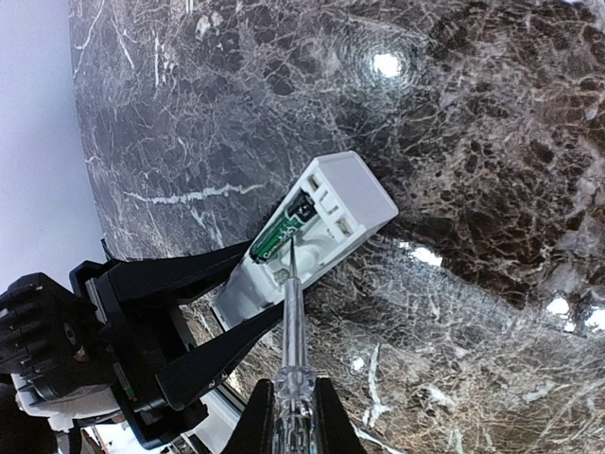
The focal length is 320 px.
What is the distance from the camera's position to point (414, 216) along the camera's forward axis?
4.29 inches

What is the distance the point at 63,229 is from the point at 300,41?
65.2cm

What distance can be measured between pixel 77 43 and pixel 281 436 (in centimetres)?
57.6

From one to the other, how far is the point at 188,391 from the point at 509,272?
0.135 meters

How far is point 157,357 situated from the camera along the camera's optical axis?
0.455 ft

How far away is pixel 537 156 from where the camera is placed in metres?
0.072

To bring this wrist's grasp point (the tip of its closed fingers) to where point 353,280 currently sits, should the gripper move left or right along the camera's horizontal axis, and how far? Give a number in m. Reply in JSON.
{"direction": "right", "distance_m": 0.026}

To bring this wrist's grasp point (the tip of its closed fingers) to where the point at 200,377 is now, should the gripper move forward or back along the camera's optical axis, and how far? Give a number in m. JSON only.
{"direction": "forward", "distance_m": 0.036}

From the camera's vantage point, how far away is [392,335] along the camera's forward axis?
134 millimetres

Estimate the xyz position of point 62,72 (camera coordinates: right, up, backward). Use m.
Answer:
(-0.427, 0.287, -0.447)

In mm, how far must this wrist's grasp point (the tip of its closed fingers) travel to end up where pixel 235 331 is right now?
55

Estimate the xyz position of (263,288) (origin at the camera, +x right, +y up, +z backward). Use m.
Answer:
(-0.014, -0.028, -0.150)

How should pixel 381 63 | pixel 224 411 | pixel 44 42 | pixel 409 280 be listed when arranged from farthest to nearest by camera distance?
pixel 44 42 > pixel 224 411 > pixel 409 280 > pixel 381 63

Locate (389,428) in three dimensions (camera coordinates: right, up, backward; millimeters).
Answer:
(55, -116, -156)

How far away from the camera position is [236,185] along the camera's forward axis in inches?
7.06

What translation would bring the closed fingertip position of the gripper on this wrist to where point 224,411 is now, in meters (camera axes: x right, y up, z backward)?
(-0.092, -0.193, -0.283)

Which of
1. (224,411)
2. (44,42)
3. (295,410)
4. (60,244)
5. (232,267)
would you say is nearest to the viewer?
(295,410)

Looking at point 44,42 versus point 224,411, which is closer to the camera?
point 224,411

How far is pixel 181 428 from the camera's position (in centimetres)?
13.4

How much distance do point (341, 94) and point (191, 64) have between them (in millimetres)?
112

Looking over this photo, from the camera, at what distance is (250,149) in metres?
0.160

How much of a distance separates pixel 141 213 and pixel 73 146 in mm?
340

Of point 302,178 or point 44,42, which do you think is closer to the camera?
point 302,178

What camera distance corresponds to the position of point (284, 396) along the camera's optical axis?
7.9cm

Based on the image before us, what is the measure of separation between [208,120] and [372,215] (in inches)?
4.84

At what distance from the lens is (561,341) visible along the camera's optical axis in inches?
3.10

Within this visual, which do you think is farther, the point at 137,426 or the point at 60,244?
the point at 60,244
